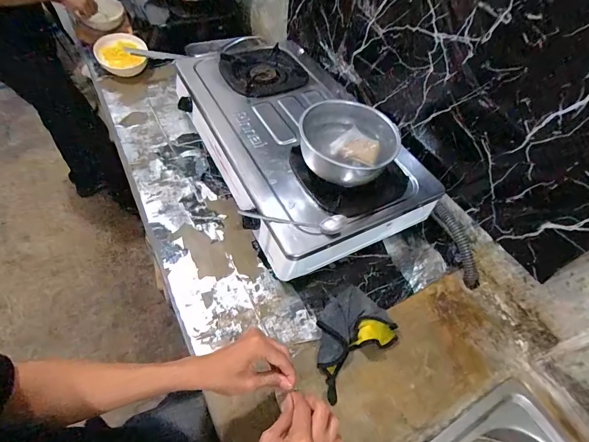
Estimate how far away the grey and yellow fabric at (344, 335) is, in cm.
58.9
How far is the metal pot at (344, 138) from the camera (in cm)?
65.4
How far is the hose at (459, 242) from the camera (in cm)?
71.2
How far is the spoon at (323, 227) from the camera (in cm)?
60.4
